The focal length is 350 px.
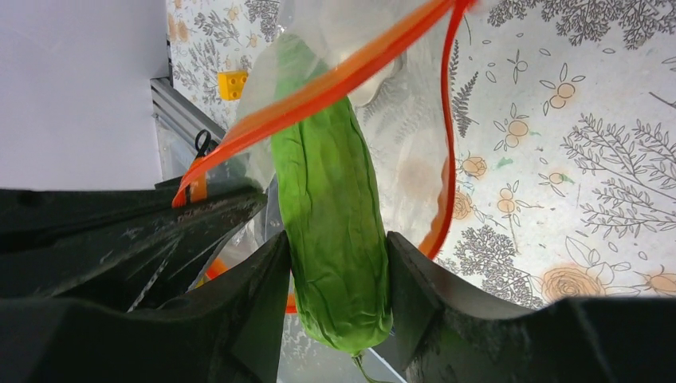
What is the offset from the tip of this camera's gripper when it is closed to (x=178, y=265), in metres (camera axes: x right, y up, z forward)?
(-0.075, -0.014, 0.010)

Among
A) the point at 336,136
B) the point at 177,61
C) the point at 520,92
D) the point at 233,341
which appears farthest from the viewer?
the point at 177,61

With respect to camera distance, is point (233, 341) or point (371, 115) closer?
point (233, 341)

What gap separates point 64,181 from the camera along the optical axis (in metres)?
0.635

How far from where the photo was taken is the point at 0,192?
118 mm

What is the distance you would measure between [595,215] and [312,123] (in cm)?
20.8

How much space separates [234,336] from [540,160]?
0.778 ft

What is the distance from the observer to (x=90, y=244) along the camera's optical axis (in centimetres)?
12.2

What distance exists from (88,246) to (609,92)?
27.2cm

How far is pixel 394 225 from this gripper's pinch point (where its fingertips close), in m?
0.212

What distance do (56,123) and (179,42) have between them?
0.265m

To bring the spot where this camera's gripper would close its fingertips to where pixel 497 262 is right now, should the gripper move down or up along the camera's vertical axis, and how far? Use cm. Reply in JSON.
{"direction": "down", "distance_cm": 3.8}

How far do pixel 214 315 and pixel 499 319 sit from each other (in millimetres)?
50

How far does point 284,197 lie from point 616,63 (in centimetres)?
20.4

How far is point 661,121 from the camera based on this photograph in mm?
191

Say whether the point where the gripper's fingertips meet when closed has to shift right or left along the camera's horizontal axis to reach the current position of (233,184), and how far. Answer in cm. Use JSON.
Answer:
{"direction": "left", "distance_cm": 4.6}

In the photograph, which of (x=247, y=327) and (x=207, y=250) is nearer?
(x=247, y=327)

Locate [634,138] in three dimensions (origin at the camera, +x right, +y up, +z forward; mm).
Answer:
(173, 34, 201)

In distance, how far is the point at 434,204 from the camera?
12.27 inches

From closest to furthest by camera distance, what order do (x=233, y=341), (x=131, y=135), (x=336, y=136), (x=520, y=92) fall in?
1. (x=233, y=341)
2. (x=336, y=136)
3. (x=520, y=92)
4. (x=131, y=135)

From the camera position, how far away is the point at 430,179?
0.305 m

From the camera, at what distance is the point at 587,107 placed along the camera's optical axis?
211mm

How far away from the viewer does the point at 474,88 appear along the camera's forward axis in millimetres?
253

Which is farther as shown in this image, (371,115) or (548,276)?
(371,115)

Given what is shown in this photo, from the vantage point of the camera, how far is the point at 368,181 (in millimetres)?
136

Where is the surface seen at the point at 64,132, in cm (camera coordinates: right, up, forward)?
(-48.1, 10.8, 59.1)

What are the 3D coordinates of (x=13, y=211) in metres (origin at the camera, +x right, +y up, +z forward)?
(-0.112, -0.006, 0.116)
